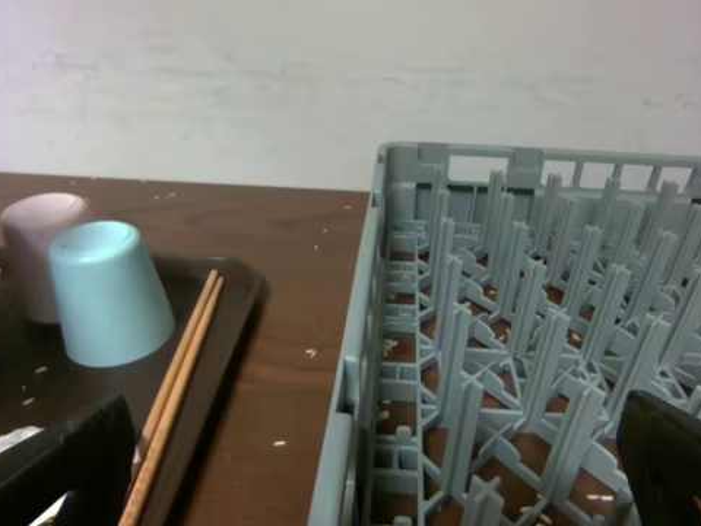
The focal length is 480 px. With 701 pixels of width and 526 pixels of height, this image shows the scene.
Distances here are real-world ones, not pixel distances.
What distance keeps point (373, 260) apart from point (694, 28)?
1.538 ft

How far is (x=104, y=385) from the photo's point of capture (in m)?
0.33

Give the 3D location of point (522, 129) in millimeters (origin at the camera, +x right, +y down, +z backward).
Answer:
(203, -157, -546)

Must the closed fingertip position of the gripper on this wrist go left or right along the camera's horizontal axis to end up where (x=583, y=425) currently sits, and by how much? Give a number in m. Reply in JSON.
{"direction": "right", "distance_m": 0.104}

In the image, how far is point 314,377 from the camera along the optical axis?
1.087ft

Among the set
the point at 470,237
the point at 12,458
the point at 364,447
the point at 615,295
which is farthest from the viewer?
the point at 470,237

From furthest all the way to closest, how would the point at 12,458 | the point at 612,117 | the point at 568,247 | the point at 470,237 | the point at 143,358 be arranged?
the point at 612,117 → the point at 470,237 → the point at 568,247 → the point at 143,358 → the point at 12,458

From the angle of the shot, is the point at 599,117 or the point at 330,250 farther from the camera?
the point at 599,117

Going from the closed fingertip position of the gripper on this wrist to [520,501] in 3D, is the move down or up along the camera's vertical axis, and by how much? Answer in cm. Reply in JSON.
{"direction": "down", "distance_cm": 9.0}

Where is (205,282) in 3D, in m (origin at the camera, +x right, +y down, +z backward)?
(-0.127, 0.017, -0.425)

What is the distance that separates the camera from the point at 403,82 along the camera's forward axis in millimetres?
538

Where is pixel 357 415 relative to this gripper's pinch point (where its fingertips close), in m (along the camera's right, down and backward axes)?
(-0.003, 0.028, -0.100)

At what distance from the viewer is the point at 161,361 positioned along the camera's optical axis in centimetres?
34.4

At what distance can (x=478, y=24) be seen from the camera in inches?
19.66

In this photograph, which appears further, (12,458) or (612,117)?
(612,117)

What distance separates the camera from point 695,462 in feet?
0.21

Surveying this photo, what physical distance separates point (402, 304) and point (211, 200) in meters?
0.31

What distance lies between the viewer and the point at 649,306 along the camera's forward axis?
13.93 inches

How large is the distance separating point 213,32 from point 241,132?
113mm

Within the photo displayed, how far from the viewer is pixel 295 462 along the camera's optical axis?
0.900 feet

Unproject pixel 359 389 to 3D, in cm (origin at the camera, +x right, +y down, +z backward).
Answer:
(0.4, 5.5, -20.7)

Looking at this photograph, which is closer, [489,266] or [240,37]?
[489,266]

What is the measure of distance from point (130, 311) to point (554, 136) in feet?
1.57

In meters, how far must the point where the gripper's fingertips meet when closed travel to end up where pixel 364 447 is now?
0.14

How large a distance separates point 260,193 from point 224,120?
98 mm

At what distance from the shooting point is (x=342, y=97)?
556 mm

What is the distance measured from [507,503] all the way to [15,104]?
2.300 feet
